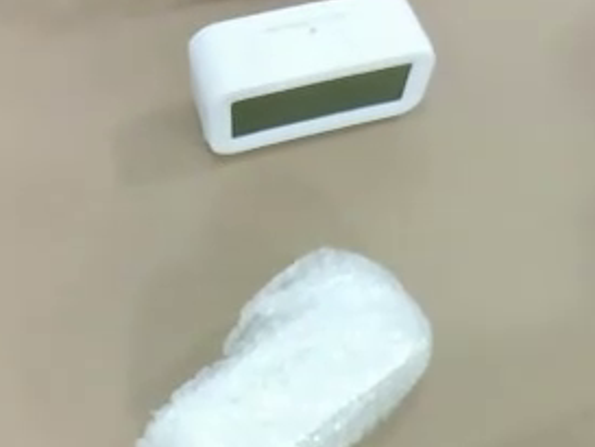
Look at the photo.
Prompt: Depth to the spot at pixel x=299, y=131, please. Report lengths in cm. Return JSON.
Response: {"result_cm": 48.4}

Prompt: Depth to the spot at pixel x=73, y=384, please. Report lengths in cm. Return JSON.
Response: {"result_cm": 42.4}

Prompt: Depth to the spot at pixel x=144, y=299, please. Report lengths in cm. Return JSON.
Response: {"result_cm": 44.6}

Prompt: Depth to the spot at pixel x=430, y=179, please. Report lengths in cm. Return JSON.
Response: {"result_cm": 48.9}

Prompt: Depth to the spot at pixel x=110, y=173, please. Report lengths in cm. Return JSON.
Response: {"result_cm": 47.5}

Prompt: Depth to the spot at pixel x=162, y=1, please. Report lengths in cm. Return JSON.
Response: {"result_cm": 53.0}

